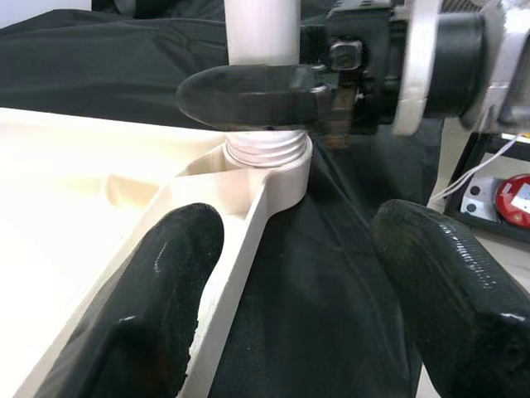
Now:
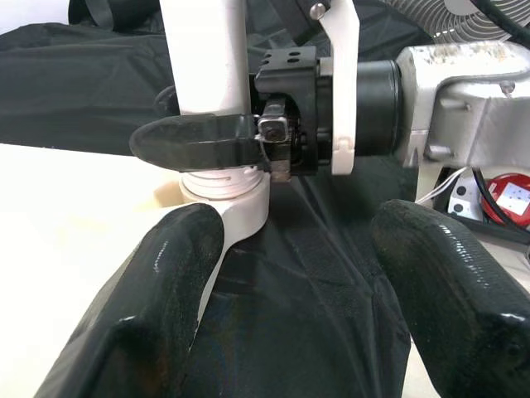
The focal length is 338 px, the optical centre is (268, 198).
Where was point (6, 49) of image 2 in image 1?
[32, 32]
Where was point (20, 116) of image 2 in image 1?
[44, 96]
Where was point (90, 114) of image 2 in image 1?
[112, 96]
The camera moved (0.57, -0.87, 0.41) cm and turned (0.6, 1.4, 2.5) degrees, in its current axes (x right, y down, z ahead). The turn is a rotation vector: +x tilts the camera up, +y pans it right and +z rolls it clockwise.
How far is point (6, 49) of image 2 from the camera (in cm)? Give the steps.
Same point in image 1: (32, 32)
Lens distortion: small
Corrected for the turn = (32, 32) rotated by (-0.6, -1.4, -2.5) degrees = (14, 44)
Disparity in x = 14 - 6 = 8 px, too small to triangulate
Estimated depth ≈ 42.0 cm
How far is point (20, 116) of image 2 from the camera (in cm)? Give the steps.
Same point in image 1: (44, 96)
Lens distortion: small
Corrected for the turn = (44, 96) rotated by (-0.6, -1.4, -2.5) degrees = (28, 108)
Disparity in x = 28 - 20 = 8 px, too small to triangulate
Estimated depth ≈ 31.8 cm
